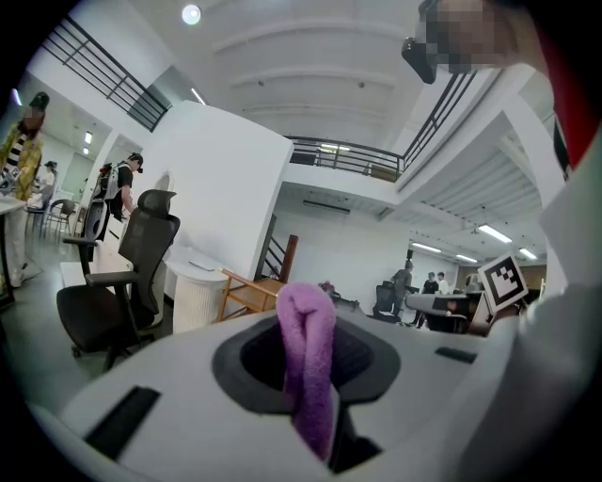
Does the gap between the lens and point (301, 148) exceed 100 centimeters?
yes
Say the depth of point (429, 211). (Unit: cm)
around 216.1 centimeters
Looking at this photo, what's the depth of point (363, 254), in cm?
around 331.1 centimeters
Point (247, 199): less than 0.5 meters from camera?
no
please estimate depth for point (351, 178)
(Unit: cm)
around 237.4 centimeters
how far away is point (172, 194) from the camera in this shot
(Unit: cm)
around 61.9 centimeters
